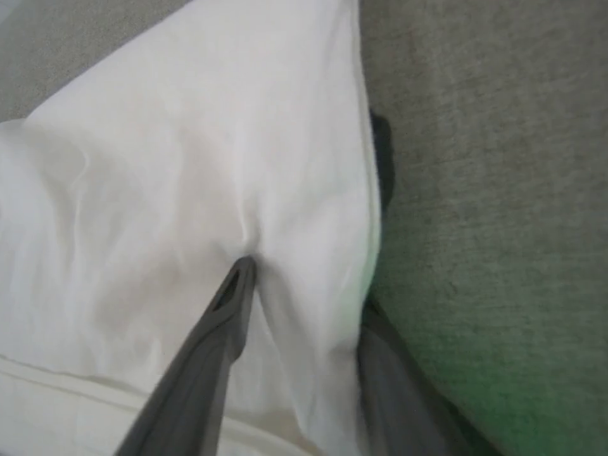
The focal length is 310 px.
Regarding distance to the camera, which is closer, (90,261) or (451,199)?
(451,199)

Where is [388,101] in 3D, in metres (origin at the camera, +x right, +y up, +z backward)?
(0.026, 0.039, -0.095)

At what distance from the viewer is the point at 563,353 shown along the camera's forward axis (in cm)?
7.5

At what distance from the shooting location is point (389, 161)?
91 millimetres

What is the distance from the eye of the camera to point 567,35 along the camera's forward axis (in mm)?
78

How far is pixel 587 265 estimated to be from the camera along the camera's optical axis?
73mm

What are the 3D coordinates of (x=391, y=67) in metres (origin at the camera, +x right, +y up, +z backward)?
(0.027, 0.049, -0.096)

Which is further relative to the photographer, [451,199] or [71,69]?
[71,69]

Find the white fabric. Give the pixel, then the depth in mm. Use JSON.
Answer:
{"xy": [113, 209], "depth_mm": 141}

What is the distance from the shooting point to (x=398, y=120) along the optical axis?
94mm

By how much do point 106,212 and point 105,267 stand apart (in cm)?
2.6

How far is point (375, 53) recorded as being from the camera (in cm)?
9.9

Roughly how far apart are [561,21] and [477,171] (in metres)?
0.04

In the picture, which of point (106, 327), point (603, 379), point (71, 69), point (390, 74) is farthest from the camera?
point (71, 69)

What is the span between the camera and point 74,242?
5.82 inches

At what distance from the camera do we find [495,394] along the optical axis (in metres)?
0.08

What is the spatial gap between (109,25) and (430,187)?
0.19 metres
